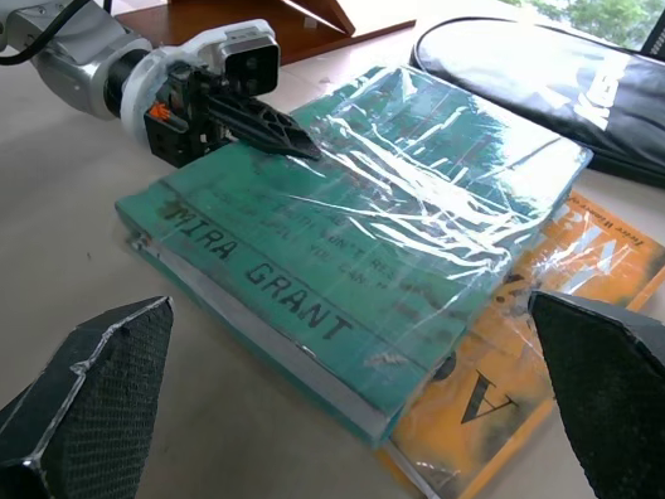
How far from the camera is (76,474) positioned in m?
0.060

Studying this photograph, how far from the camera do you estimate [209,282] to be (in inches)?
8.15

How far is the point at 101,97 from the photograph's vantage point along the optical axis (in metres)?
0.291

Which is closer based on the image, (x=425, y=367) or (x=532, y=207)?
(x=425, y=367)

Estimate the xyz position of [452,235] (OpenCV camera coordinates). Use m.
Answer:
(0.060, -0.007, 0.251)

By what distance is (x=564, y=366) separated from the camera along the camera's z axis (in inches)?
3.57

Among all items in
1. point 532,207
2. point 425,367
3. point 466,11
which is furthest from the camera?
point 466,11

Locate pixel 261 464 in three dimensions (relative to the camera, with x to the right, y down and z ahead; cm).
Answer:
(-3.1, 9.5, 21.5)

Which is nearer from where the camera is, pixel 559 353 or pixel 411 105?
pixel 559 353

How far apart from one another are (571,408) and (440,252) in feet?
0.505

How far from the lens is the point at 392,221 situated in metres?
0.250

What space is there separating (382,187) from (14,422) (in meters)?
0.228

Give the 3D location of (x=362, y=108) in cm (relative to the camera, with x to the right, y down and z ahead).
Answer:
(1.9, -9.1, 32.5)

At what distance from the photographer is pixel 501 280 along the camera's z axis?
234 millimetres

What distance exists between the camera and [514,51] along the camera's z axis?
505 millimetres

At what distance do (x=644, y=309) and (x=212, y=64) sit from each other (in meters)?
0.296

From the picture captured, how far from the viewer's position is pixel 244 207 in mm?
239

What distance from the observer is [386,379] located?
185mm

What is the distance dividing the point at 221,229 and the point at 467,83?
307mm

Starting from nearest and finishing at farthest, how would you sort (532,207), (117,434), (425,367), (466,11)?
(117,434) < (425,367) < (532,207) < (466,11)

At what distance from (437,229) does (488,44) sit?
33.8cm

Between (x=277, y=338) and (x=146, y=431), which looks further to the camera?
(x=277, y=338)

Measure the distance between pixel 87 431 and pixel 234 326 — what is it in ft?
0.469
